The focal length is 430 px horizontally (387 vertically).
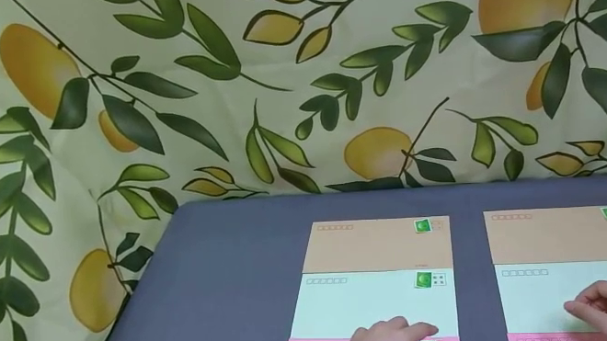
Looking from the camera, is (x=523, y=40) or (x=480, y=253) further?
(x=480, y=253)

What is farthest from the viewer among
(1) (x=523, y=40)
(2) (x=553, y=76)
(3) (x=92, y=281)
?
(3) (x=92, y=281)

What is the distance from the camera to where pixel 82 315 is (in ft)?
1.845

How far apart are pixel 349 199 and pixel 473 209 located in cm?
21.5

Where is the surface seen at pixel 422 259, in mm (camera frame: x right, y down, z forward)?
(174, 144, 593)

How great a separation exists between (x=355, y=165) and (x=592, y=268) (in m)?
0.380

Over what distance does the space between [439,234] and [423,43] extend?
303mm

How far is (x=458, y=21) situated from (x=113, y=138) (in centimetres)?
51.3

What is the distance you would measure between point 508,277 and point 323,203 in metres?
0.339

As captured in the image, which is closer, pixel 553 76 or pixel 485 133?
pixel 553 76

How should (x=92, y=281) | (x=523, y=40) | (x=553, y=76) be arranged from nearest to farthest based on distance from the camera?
(x=523, y=40)
(x=553, y=76)
(x=92, y=281)

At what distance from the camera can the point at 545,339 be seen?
45.6 centimetres

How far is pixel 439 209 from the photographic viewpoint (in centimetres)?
66.2

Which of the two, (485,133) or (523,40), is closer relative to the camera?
(523,40)

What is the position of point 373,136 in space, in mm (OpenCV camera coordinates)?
(108, -58, 643)

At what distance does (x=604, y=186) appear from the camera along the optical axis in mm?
610

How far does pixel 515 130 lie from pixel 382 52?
0.769ft

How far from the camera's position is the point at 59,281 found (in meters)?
0.539

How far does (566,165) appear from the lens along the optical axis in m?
0.628

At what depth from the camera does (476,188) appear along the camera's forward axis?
67.8cm

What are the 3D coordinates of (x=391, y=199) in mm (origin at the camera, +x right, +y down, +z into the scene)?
(153, 56, 716)

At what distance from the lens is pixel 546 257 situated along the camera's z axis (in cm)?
54.1

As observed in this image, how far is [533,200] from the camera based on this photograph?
0.623 meters
